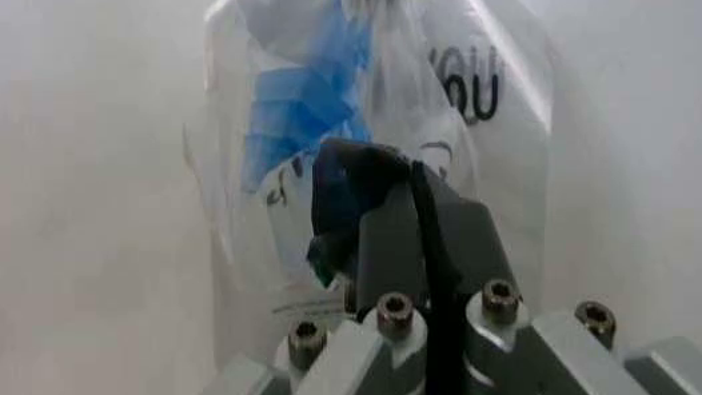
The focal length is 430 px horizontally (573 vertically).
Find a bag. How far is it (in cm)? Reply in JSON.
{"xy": [378, 3], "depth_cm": 39.1}
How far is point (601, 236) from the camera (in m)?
0.43
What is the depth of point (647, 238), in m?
0.42
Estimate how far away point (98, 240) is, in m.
0.53
